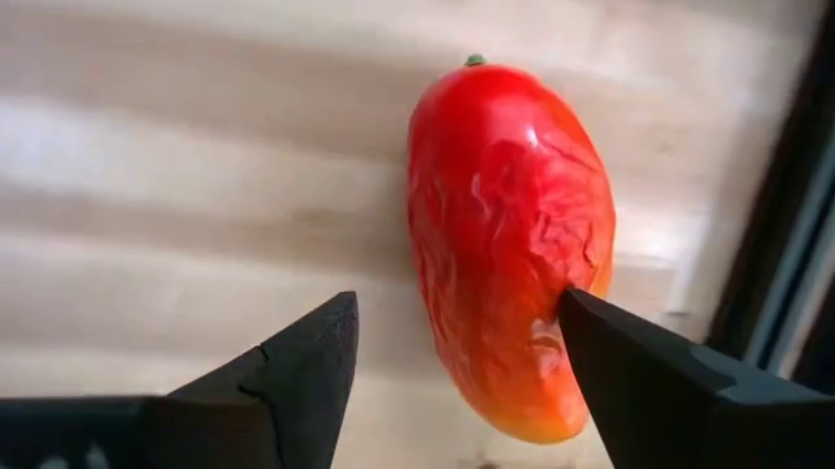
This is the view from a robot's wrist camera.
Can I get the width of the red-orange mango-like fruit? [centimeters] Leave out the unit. 5.5
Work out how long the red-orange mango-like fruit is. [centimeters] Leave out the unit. 9.9
